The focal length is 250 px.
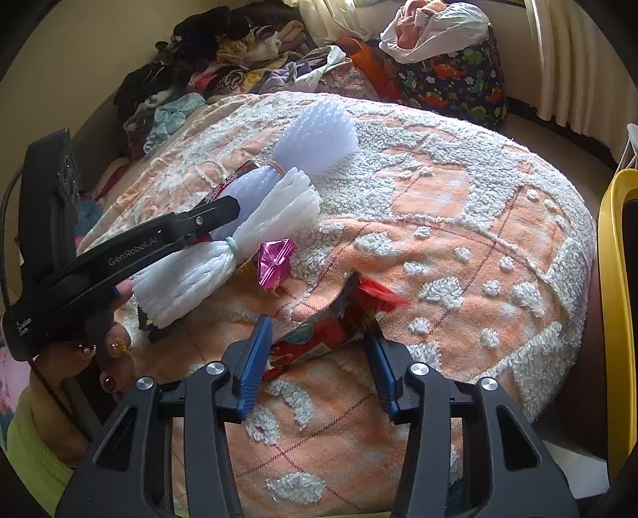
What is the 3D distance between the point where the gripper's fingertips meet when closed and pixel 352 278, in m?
0.037

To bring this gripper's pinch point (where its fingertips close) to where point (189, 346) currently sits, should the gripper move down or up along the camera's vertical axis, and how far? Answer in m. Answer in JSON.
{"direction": "down", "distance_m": 0.026}

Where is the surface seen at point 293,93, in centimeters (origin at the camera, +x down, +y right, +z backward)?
(-30.0, -4.3, -36.2)

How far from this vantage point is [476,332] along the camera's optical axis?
0.327 feet

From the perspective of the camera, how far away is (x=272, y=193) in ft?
0.498

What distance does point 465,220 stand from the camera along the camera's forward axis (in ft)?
0.428

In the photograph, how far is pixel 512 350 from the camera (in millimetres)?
89

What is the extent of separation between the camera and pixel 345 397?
106mm

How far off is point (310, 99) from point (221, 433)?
0.367 m

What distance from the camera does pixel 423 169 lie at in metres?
0.167

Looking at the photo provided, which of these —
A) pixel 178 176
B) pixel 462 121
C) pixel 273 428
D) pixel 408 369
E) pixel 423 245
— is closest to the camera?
pixel 408 369

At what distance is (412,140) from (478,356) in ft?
0.594

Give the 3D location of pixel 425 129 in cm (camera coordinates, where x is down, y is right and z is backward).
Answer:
(-12.4, 10.2, -18.9)

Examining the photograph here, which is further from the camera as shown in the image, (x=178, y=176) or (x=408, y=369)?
(x=178, y=176)

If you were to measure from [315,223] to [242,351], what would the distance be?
0.102 meters

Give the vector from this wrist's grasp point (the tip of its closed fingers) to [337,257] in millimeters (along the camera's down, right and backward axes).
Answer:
(-39, 11, -20)

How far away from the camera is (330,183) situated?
192mm

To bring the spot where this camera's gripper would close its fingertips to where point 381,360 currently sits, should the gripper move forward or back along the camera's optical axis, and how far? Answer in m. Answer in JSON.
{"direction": "back", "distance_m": 0.043}

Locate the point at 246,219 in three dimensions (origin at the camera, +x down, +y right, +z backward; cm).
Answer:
(-2.9, -5.0, -16.4)

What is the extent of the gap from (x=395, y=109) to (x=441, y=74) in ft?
2.513

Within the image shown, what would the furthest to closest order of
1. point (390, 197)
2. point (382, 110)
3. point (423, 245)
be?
point (382, 110) > point (390, 197) > point (423, 245)

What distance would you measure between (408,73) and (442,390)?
1.110 meters

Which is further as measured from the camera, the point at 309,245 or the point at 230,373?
the point at 309,245

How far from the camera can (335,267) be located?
0.482 feet

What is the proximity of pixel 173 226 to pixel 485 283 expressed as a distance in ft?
0.540

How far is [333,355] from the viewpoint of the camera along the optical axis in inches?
4.66
